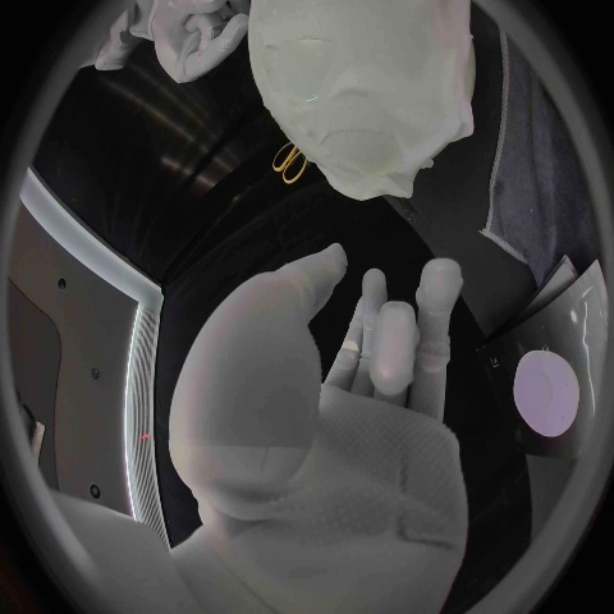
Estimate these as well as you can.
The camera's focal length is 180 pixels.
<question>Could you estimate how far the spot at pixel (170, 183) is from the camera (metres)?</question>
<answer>about 0.752 metres</answer>
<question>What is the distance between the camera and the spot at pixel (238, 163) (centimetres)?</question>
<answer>about 87.8 centimetres</answer>
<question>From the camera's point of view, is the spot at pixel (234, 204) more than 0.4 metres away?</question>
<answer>yes</answer>
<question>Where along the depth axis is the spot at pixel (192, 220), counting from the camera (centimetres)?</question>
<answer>about 97.5 centimetres</answer>
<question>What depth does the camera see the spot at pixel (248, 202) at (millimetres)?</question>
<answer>about 950 millimetres</answer>
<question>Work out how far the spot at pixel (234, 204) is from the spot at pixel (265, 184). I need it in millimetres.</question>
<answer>about 244 millimetres</answer>
